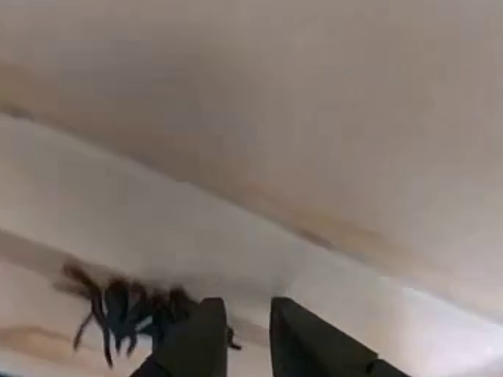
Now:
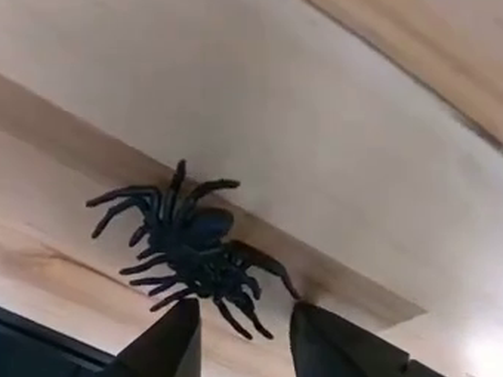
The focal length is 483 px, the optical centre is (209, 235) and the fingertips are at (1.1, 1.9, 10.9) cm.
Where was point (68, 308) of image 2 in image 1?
[45, 364]
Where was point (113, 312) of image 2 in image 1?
[82, 366]
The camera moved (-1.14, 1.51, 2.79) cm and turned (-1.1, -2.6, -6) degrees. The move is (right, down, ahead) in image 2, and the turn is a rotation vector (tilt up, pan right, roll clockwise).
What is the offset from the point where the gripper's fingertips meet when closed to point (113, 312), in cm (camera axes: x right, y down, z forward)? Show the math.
Match in image 1: (82, 366)
Lens distortion: small
Without the rotation = (82, 366) rotated by (1.1, 2.6, 6) degrees = (93, 342)
Disparity in y = 342 - 312 = 30 px
Pixels from centre = 342 - 235 = 107 px
Depth = (focal length * move down - pixels from centre * move ahead) / disparity = (483 * 1.51 - 107 * 2.79) / 30 = (729.33 - 298.53) / 30 = 430.8 / 30 = 14.4 cm
Right of the camera = (x - centre x) * depth / focal length = (113 - 209) * 14.4 / 483 = -2.9 cm
Down from the camera = (y - centre y) * depth / focal length = (312 - 235) * 14.4 / 483 = 2.3 cm
From the fingertips = (right, down, depth) - fingertips = (-2.9, 2.3, 14.4) - (1.1, 1.9, 10.9) = (-4.0, 0.4, 3.5) cm
Between the fingers? no
